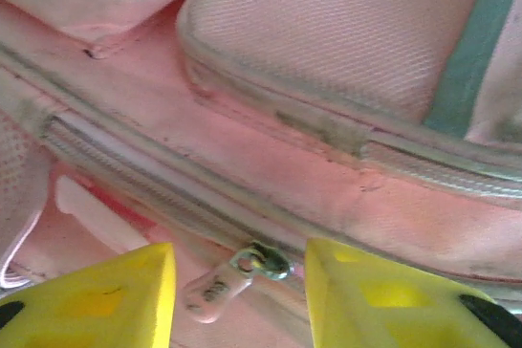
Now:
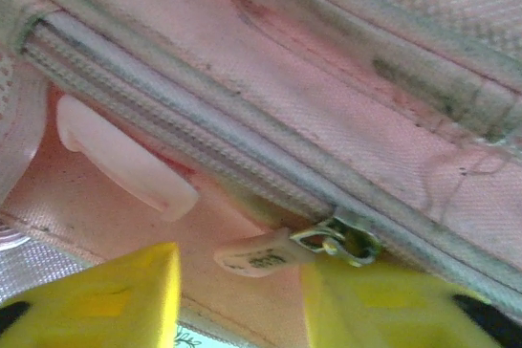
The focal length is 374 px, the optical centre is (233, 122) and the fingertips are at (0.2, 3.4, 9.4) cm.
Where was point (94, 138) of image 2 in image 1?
[81, 203]
